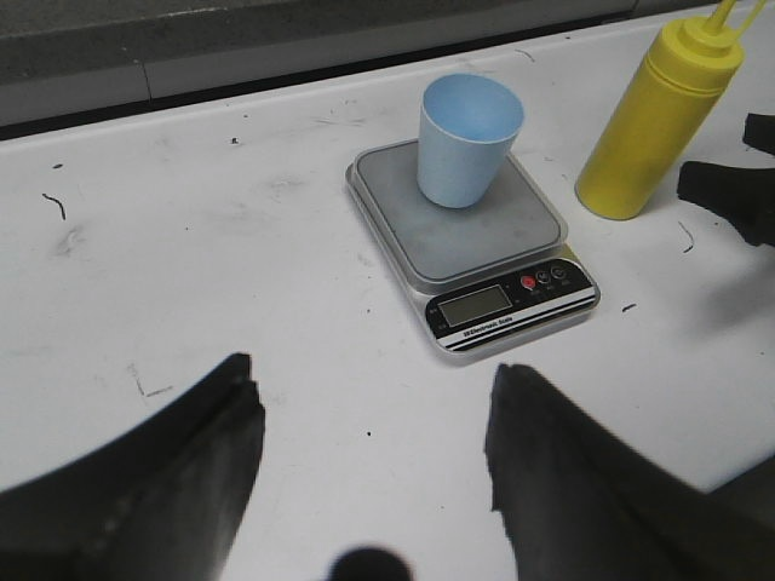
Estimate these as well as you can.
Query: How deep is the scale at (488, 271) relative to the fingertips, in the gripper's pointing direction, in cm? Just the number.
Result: 32.8
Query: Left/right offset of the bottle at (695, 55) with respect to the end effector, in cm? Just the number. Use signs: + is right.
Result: 22.2
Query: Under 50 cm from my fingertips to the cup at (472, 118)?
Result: yes
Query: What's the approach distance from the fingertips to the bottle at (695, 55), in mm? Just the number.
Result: 350
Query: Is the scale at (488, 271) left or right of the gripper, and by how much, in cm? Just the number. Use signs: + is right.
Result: 8.2
